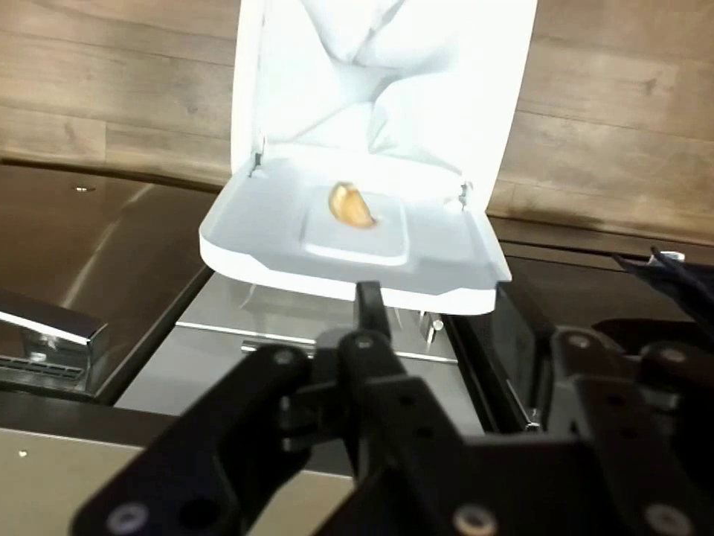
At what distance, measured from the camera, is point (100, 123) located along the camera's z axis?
3.834 ft

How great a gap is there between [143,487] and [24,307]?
1.422 feet

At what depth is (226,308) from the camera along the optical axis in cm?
58.5

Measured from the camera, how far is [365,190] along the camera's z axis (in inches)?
25.65

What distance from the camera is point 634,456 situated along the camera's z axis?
3.30 inches

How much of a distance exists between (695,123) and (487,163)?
84.6cm

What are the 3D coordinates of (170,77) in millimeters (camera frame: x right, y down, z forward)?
(-393, -403, 1143)

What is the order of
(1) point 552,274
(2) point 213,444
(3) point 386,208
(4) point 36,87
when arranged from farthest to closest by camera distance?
(4) point 36,87, (1) point 552,274, (3) point 386,208, (2) point 213,444

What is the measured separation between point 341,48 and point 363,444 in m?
0.852

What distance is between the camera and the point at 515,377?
15.7 centimetres

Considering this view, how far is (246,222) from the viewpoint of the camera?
0.489 metres

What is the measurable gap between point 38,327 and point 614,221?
1220 millimetres

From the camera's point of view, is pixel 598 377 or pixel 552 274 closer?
pixel 598 377

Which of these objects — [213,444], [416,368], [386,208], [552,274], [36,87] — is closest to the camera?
[213,444]

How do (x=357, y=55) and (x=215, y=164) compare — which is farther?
(x=215, y=164)

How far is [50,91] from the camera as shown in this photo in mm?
1149

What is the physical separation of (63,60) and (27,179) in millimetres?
304

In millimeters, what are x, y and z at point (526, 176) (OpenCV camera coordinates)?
(385, -209, 1250)

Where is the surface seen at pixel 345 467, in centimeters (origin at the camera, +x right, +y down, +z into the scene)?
(-0.8, 13.3, 36.2)

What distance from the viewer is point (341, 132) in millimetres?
816

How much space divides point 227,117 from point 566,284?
76.4 cm

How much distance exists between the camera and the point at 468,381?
1.746ft

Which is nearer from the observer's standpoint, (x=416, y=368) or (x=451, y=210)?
(x=416, y=368)
